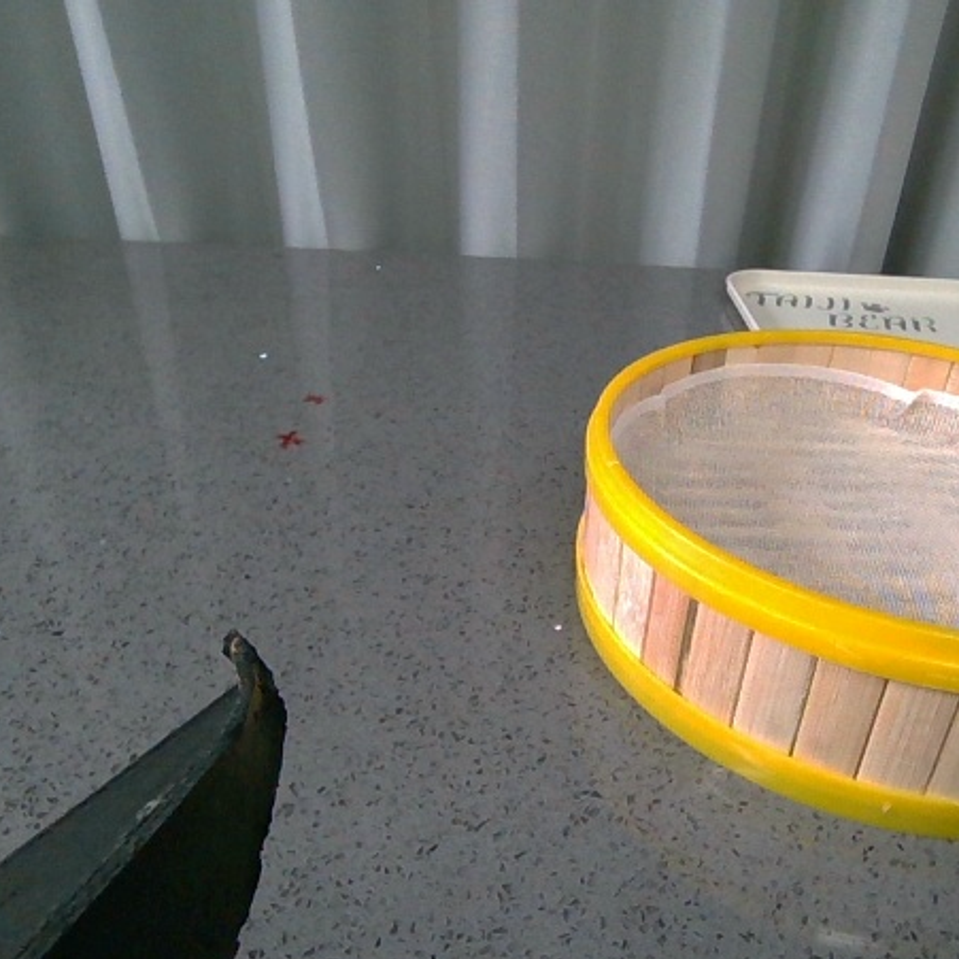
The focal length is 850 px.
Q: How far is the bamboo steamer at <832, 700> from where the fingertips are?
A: 140 millimetres
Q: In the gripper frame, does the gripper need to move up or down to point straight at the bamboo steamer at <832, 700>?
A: down
